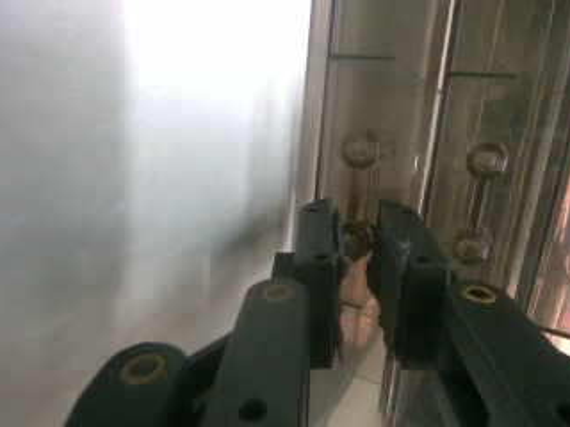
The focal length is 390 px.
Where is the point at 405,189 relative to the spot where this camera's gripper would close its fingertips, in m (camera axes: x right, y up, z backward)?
(0.013, 0.013, 0.014)

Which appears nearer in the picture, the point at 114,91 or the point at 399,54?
the point at 114,91

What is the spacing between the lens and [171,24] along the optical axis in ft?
0.226

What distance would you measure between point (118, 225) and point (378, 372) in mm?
88

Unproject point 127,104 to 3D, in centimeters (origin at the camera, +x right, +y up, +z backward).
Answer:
(-2.5, 1.8, -6.5)

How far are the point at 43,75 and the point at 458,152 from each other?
0.083 meters

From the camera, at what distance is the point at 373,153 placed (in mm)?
99

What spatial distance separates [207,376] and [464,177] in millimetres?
72

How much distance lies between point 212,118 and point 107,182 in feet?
0.087

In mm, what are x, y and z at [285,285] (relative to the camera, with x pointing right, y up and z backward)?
(0, -13, -68)

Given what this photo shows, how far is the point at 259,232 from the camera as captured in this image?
3.56 inches

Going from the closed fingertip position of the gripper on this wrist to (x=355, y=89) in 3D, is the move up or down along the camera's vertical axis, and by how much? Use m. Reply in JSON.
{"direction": "up", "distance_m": 0.038}

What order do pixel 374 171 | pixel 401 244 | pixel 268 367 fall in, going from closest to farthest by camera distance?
pixel 268 367
pixel 401 244
pixel 374 171

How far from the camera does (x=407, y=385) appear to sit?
11.2cm

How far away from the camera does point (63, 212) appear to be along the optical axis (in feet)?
0.195

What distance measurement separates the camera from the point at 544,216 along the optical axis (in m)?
0.086

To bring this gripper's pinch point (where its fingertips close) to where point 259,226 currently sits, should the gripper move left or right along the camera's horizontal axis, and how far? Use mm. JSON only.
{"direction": "left", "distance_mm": 24}

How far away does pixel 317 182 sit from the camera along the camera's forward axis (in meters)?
0.105

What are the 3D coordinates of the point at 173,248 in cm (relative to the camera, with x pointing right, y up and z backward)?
(-2.2, -0.7, -8.0)

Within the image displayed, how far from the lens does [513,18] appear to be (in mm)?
82

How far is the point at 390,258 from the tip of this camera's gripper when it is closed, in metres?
0.031

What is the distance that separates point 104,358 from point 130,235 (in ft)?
0.071

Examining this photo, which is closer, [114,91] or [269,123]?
[114,91]

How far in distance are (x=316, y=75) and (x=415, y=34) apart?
26mm

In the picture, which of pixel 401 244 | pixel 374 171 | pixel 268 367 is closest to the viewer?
pixel 268 367

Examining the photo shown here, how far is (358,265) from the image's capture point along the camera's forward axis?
10.4 cm
